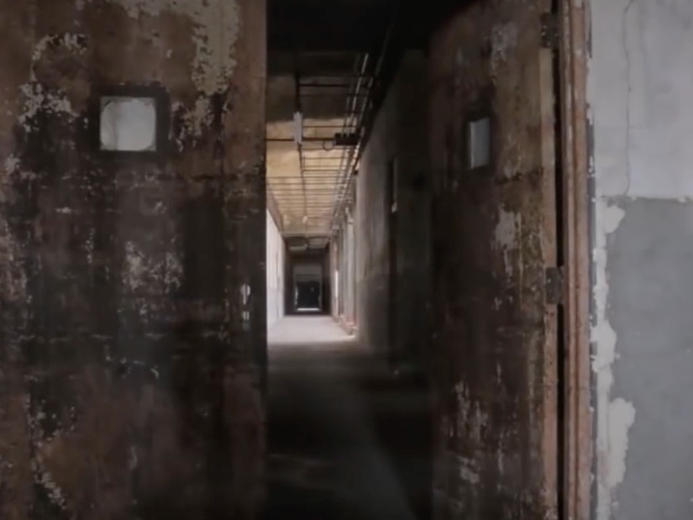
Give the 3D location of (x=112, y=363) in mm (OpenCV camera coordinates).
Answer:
(-858, 378, 2962)

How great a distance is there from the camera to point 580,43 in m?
2.91

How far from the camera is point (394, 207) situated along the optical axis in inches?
353

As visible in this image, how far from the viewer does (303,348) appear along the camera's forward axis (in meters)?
13.0

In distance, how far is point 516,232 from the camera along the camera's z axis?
3059 mm

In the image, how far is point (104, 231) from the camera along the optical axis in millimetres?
2973

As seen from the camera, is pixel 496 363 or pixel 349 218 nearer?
pixel 496 363

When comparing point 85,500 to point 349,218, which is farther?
point 349,218

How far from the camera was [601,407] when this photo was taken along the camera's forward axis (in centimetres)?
286

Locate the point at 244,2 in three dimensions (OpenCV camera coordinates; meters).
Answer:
(-0.39, -0.99, 3.12)

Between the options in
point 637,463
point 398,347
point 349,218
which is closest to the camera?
point 637,463

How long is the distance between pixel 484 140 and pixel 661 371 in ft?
3.56

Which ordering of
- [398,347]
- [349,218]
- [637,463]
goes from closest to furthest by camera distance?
[637,463] → [398,347] → [349,218]

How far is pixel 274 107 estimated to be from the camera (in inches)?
368

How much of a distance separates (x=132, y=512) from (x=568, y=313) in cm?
172

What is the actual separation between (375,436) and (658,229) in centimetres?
343

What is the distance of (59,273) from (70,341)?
25 cm

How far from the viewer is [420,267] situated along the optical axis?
7.87m

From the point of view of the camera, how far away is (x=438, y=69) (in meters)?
3.52

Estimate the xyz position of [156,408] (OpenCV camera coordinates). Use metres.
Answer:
(-0.70, 0.55, 2.98)

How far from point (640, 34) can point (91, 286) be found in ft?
7.11

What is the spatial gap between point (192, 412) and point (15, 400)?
24.9 inches
